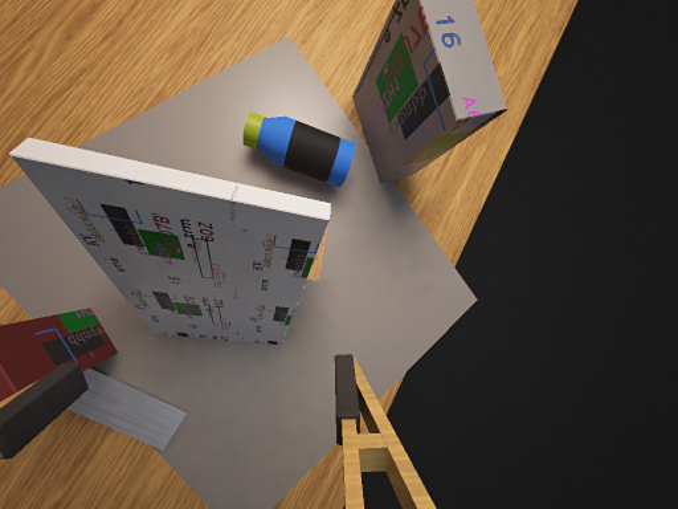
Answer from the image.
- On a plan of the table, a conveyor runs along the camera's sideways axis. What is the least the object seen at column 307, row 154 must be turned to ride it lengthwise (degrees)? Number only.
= 15
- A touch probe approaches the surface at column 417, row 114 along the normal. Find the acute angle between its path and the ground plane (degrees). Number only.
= 0
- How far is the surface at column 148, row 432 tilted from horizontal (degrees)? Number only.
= 0
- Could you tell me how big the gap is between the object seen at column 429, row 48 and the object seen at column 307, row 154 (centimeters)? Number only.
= 2.7
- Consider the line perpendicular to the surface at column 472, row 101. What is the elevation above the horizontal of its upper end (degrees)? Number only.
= 90
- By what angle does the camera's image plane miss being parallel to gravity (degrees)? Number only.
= 76
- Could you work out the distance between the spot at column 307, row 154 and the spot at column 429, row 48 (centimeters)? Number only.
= 11.7
